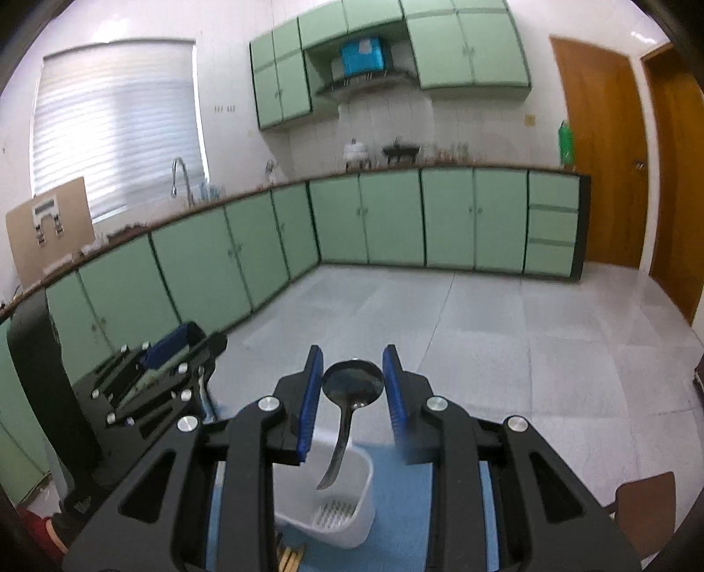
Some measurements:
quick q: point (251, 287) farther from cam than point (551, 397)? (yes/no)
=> yes
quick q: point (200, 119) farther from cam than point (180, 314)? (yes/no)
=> yes
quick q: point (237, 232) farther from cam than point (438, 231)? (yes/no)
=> no
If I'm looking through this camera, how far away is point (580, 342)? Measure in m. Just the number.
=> 0.95
